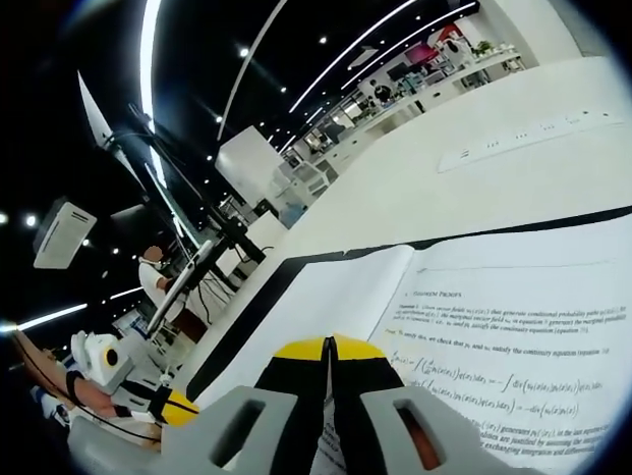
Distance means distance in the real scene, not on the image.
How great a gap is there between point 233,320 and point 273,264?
0.148 m

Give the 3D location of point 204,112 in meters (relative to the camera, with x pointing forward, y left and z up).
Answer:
(2.996, 2.027, 2.240)

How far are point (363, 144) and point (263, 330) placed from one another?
8.056ft

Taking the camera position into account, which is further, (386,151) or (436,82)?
(436,82)

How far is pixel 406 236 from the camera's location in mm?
185

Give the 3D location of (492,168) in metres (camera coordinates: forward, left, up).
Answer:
(0.151, -0.172, 0.070)

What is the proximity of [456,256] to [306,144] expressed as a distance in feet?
17.993

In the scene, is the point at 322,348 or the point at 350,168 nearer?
the point at 322,348

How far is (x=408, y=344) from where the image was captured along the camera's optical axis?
9.3 cm

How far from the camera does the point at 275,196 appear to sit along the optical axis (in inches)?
166.77

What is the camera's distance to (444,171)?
22.1cm

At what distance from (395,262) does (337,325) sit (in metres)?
0.065

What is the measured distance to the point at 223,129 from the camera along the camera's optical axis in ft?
12.770

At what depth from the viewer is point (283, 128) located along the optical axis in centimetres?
516.4

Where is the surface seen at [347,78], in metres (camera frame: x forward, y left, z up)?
(4.667, -0.799, 4.344)

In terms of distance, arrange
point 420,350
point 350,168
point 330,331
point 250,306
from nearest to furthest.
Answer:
point 420,350 < point 330,331 < point 250,306 < point 350,168

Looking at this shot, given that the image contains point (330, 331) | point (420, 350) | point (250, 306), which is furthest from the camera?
point (250, 306)

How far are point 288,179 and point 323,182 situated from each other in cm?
77.3

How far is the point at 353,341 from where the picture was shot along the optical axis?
9.6 centimetres

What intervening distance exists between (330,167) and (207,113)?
99.49 inches

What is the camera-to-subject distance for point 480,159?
0.176 metres

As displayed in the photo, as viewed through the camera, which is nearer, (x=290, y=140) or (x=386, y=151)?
(x=386, y=151)

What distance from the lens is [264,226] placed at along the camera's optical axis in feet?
6.394
